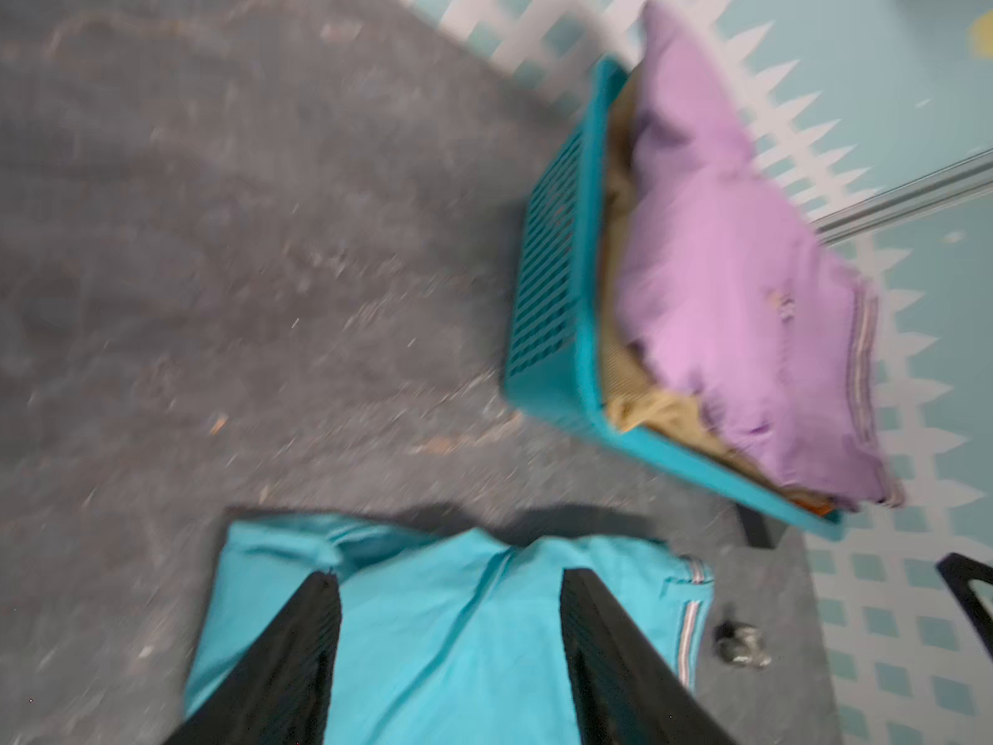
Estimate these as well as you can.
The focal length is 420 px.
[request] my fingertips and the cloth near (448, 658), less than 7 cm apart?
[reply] No
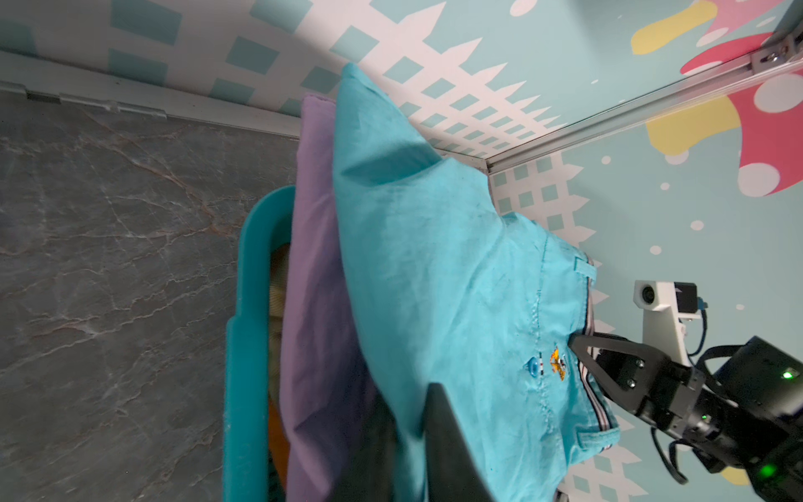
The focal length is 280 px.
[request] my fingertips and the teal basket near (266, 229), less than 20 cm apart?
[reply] Yes
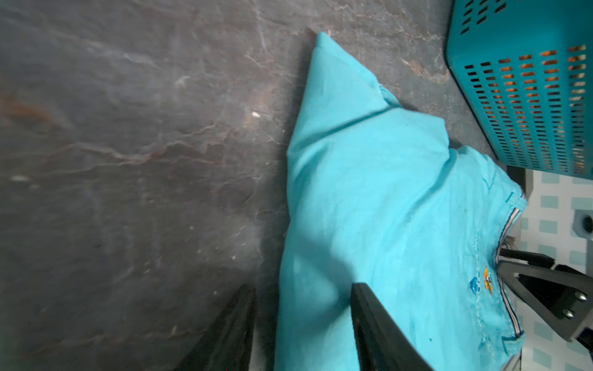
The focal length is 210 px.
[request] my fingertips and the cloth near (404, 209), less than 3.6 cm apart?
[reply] No
